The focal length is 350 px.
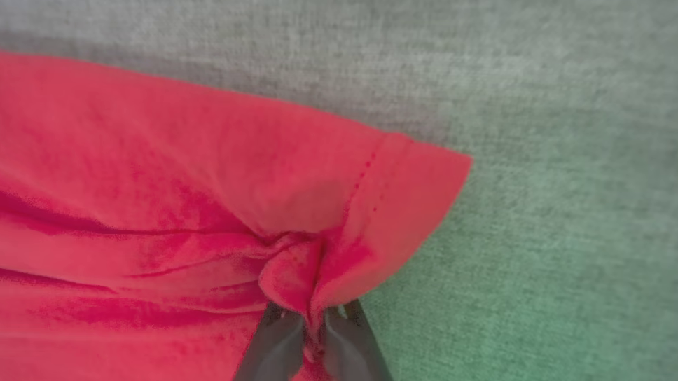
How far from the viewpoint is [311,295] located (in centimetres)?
8.0

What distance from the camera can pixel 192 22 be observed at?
79mm

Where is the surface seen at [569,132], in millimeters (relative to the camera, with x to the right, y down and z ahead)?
(45, -11, 72)

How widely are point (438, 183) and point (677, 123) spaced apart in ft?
0.148

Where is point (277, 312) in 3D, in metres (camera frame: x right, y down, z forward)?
(-0.014, 0.029, 0.079)

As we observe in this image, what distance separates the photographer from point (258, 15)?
3.02 inches

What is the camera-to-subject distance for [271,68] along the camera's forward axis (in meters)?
0.078

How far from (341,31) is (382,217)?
0.040 m

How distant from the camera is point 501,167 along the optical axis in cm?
7.5

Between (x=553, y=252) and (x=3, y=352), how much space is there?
184 millimetres

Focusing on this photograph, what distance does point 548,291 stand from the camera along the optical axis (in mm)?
79

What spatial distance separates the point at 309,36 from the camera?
76mm

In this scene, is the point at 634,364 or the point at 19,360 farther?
the point at 19,360

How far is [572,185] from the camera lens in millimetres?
74

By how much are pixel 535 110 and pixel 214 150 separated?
0.222 ft

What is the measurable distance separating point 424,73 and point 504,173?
1.04 inches

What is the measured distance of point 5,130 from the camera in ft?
0.285

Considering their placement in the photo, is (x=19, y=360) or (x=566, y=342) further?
(x=19, y=360)

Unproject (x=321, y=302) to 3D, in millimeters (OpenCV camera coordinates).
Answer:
(-4, 26, 78)

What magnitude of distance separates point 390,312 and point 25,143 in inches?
4.25
